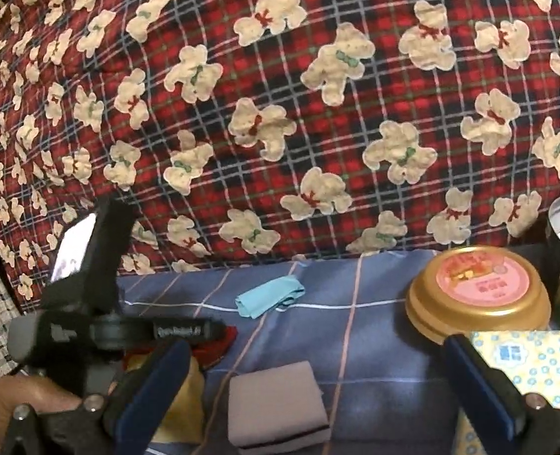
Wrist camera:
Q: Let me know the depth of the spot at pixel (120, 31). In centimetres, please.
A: 29.4 centimetres, roughly.
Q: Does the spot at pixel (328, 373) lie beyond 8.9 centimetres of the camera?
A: Yep.
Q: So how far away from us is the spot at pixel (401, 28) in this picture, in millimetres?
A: 233 millimetres.
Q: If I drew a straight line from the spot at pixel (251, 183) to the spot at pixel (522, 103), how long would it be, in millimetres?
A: roughly 322 millimetres
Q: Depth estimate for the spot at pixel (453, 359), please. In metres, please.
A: It's 0.086 metres away.
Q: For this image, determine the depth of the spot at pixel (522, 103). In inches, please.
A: Depth: 9.0 inches.
